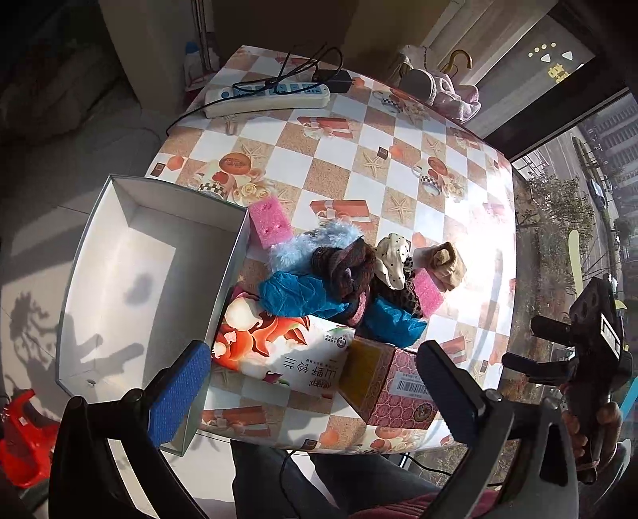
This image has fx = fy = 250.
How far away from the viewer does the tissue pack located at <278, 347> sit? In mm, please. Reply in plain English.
Looking through the camera, the tissue pack located at <278, 347> is about 263 millimetres away.
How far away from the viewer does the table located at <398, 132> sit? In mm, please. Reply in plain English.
Looking through the camera, the table located at <398, 132> is about 423 millimetres away.
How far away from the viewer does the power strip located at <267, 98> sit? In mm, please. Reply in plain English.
Looking through the camera, the power strip located at <267, 98> is about 344 millimetres away.
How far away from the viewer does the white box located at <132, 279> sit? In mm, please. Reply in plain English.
Looking through the camera, the white box located at <132, 279> is about 291 millimetres away.
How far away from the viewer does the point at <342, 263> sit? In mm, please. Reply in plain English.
Looking through the camera, the point at <342, 263> is about 260 millimetres away.
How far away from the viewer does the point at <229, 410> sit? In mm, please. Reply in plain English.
Looking through the camera, the point at <229, 410> is about 293 millimetres away.
